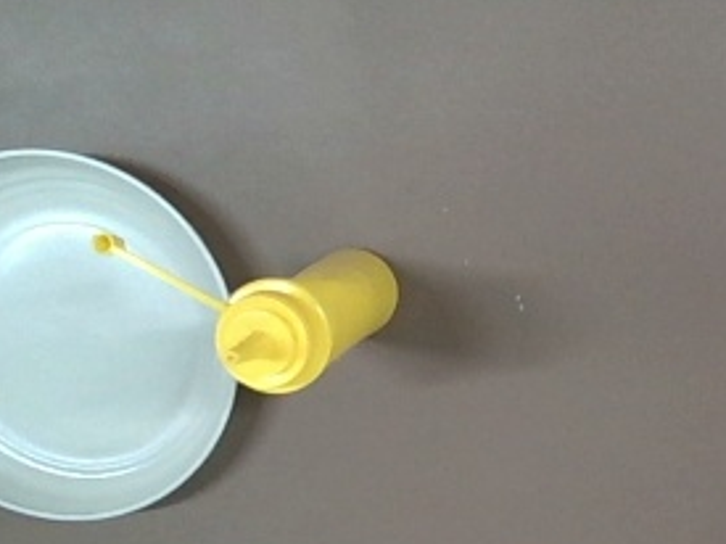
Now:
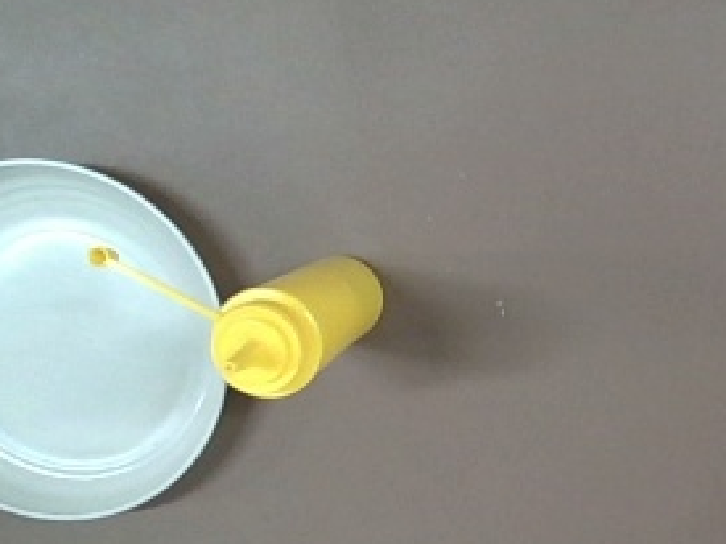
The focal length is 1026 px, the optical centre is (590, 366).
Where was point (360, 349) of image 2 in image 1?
[374, 343]
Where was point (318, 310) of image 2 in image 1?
[327, 302]
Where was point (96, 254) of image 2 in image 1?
[102, 243]
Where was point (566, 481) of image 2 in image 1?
[587, 482]
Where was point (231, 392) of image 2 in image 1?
[239, 387]
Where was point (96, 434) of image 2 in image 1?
[104, 432]
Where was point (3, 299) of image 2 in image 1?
[10, 294]
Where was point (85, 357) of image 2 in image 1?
[93, 353]
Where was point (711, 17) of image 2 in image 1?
out of view
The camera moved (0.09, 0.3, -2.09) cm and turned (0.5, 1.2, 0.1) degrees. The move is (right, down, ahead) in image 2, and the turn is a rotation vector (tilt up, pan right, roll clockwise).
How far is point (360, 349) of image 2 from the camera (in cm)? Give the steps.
Match in image 1: (374, 343)
Lens distortion: small
Without the rotation = (374, 343) rotated by (-0.5, -1.2, -0.1) degrees = (351, 352)
Disparity in x = 351 - 360 = -9 px, too small to triangulate
Estimated depth ≈ 57.5 cm
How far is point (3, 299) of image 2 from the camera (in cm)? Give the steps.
Match in image 1: (10, 294)
Lens distortion: small
Without the rotation = (10, 294) rotated by (-0.5, -1.2, -0.1) degrees = (-18, 303)
Disparity in x = -18 - 3 = -21 px
Pixels from centre = -18 - 590 = -608 px
Depth = (focal length * move right - pixels from centre * move ahead) / disparity = (1026 * 0.09 - (-608) * (-2.09)) / (-21) = (92.34 - 1270.72) / (-21) = -1178.38 / (-21) = 56.1 cm
